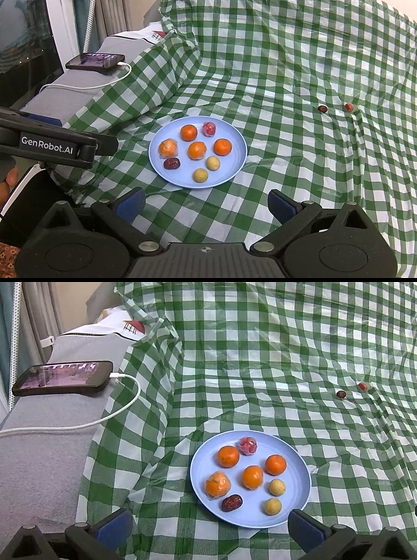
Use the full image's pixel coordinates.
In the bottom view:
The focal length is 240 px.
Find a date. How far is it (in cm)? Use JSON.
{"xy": [231, 503], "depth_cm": 34.8}
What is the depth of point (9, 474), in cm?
18.7
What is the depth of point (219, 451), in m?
0.410
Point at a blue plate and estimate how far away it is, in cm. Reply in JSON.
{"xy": [296, 483], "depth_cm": 38.9}
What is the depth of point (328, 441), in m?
0.477
